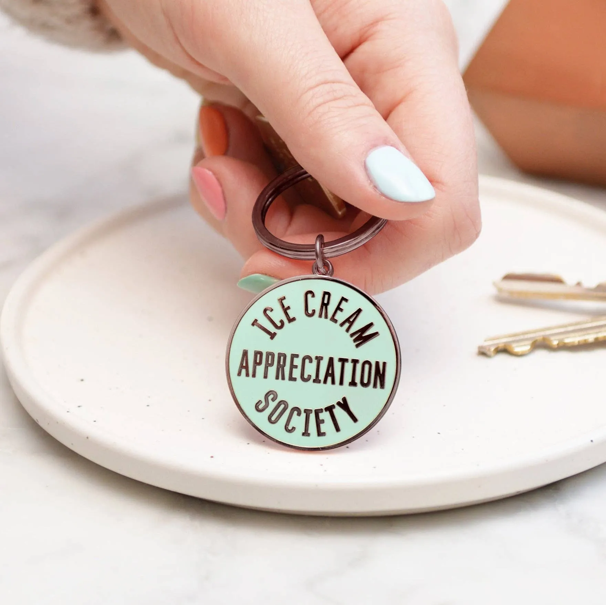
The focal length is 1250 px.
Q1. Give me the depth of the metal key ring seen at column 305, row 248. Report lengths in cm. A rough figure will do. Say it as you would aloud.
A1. twenty-six centimetres

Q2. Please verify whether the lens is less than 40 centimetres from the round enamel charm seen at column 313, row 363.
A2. yes

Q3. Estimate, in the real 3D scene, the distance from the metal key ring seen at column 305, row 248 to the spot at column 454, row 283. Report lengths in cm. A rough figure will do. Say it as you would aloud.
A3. seven centimetres

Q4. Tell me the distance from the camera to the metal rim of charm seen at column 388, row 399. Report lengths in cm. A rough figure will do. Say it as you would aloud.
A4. twenty-five centimetres

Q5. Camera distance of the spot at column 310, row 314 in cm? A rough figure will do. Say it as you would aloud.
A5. twenty-five centimetres

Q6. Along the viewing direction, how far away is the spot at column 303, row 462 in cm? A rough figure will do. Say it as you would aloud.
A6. twenty-four centimetres

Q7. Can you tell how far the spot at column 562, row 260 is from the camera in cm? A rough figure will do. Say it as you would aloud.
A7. thirty-two centimetres

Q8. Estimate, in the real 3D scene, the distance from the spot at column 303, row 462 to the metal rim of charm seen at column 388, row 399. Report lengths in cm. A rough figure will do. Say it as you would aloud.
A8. two centimetres

